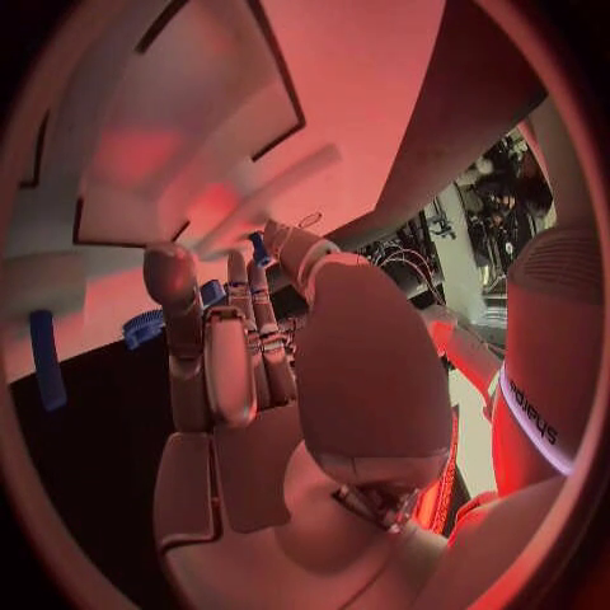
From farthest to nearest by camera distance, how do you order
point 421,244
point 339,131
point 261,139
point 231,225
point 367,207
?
point 421,244 > point 367,207 > point 231,225 > point 339,131 > point 261,139

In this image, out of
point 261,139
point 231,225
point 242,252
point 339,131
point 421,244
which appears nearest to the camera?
point 261,139

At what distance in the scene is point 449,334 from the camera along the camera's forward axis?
15.31 inches

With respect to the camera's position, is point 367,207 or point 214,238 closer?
point 214,238

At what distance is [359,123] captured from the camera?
65 mm

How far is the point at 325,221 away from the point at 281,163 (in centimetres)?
11.8

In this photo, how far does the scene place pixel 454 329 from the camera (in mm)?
380

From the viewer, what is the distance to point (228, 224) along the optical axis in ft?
0.318

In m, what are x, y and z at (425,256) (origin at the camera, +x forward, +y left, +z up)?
(0.547, -0.473, 0.149)

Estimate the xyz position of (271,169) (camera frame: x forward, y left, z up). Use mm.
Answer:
(74, 15, 53)

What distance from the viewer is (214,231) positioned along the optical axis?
0.097 meters

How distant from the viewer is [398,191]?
0.638 feet

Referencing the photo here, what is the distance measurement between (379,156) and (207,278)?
17.4cm

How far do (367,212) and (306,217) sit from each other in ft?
0.438

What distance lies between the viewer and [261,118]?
0.109 feet

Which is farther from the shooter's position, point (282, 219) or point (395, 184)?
point (395, 184)

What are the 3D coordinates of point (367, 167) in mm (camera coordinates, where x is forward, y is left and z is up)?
(108, -50, 83)

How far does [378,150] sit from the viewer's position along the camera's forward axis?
0.091m

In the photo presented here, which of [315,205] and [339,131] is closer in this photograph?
[339,131]

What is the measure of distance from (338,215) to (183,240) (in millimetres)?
157

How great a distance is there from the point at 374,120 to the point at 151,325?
10.65 inches

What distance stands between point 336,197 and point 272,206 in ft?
0.208

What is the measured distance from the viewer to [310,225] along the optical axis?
0.162 metres
